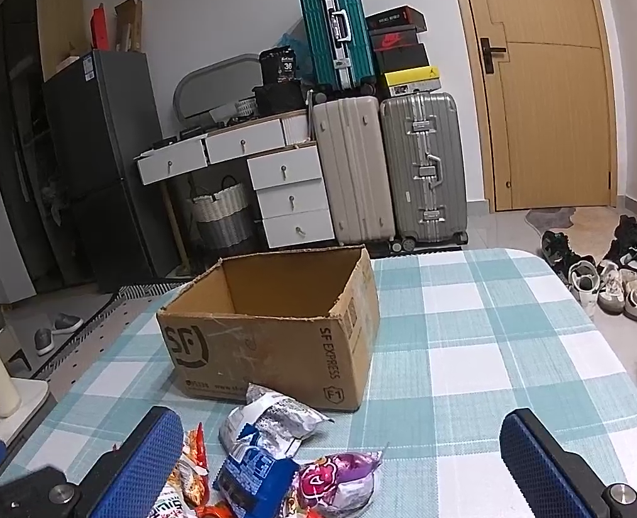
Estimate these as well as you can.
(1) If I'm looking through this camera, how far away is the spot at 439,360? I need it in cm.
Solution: Around 41.6 centimetres.
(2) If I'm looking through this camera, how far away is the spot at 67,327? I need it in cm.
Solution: Around 202.4 centimetres.
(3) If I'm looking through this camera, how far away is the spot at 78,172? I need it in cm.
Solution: Around 220.2 centimetres.
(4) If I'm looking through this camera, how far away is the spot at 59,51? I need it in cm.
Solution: Around 201.8 centimetres.
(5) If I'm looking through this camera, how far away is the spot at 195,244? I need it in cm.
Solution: Around 237.9 centimetres.
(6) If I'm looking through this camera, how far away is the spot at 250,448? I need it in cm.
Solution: Around 28.0 centimetres.
